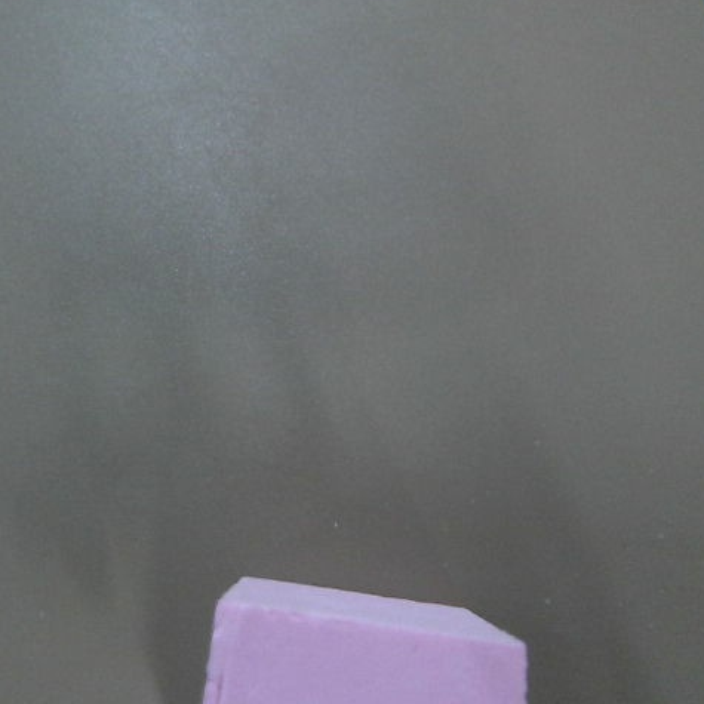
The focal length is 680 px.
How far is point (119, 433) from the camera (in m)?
0.212
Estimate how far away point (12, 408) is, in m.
0.215
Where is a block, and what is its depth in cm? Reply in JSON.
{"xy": [369, 652], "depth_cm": 13.1}
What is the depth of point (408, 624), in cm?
13.5
